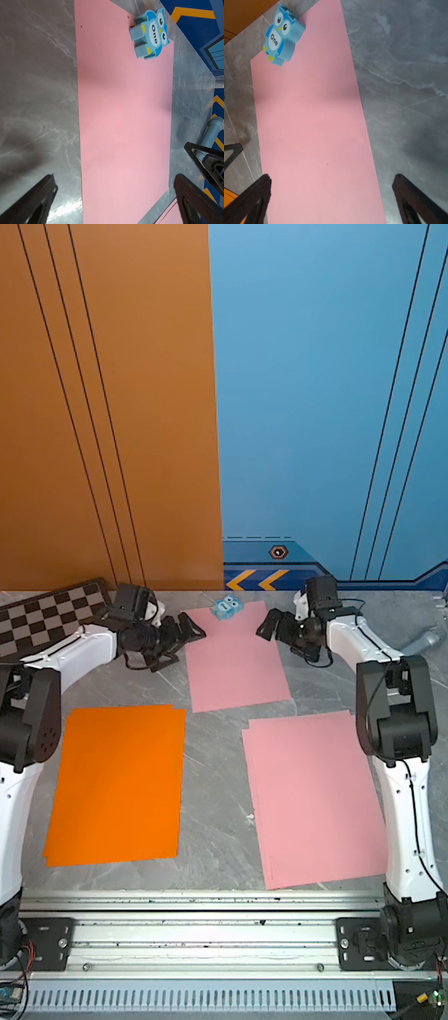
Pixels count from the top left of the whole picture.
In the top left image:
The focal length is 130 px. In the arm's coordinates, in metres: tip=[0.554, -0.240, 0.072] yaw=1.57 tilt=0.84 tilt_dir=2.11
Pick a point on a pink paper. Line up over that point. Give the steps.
Pink paper: at (124, 116)
Where the gripper would land: (83, 159)
Gap right in the picture ≈ 0.061 m
Gap up in the picture ≈ 0.037 m
Picture right, in the arm's axes = (cos(yaw), sin(yaw)) = (cos(1.57), sin(1.57)) = (0.001, 1.000)
Picture up, in the arm's axes = (-sin(yaw), cos(yaw)) = (-1.000, 0.001)
Move = gap right × picture right + gap up × picture up = 0.061 × (0.001, 1.000) + 0.037 × (-1.000, 0.001) = (-0.037, 0.061) m
New position = tip + move = (0.554, -0.240) + (-0.037, 0.061) = (0.517, -0.179) m
Distance to move = √((-0.037)² + 0.061²) = 0.071 m
Lined up already (within 0.02 m)? 0.071 ≥ 0.02, so no
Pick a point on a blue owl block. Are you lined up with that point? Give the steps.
Blue owl block: at (150, 33)
Where the gripper would land: (83, 159)
Gap right in the picture ≈ 0.089 m
Gap up in the picture ≈ 0.139 m
Picture right, in the arm's axes = (cos(yaw), sin(yaw)) = (cos(1.57), sin(1.57)) = (0.001, 1.000)
Picture up, in the arm's axes = (-sin(yaw), cos(yaw)) = (-1.000, 0.001)
Move = gap right × picture right + gap up × picture up = 0.089 × (0.001, 1.000) + 0.139 × (-1.000, 0.001) = (-0.139, 0.089) m
New position = tip + move = (0.554, -0.240) + (-0.139, 0.089) = (0.415, -0.151) m
Distance to move = √((-0.139)² + 0.089²) = 0.165 m
Lined up (within 0.02 m)? 0.165 ≥ 0.02, so no
